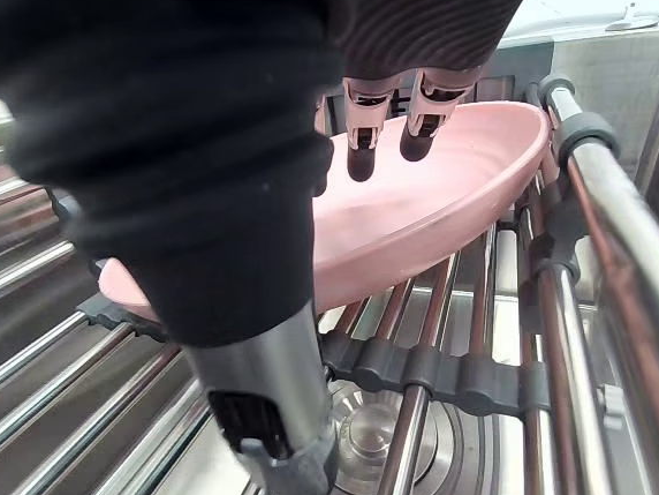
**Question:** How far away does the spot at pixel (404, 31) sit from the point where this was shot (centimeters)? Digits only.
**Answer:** 6.6

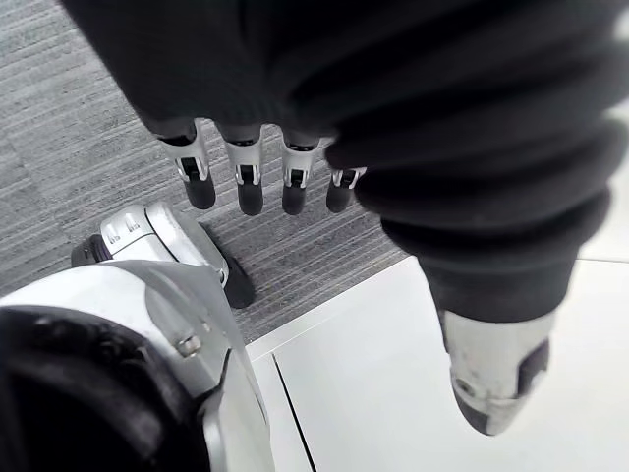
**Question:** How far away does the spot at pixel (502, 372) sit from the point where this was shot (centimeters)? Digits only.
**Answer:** 8.9

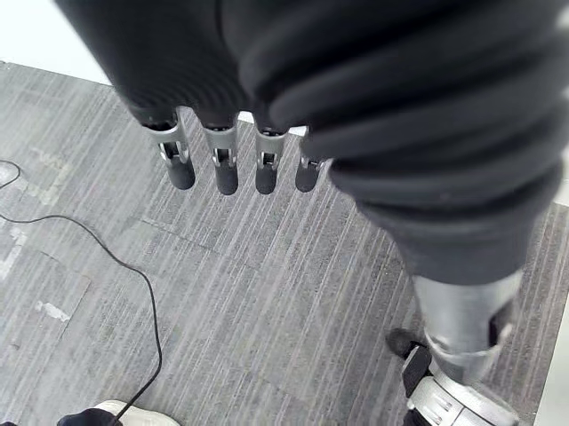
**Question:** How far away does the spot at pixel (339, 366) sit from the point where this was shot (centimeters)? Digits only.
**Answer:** 57.5

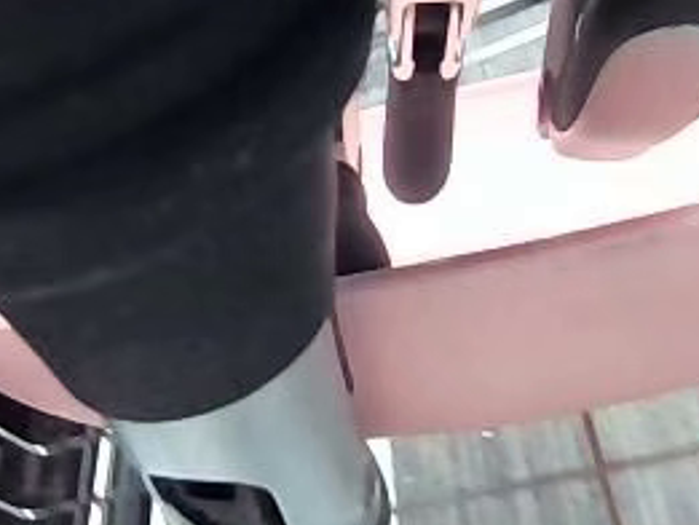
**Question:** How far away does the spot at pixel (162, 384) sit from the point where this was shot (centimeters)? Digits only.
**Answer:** 7.9

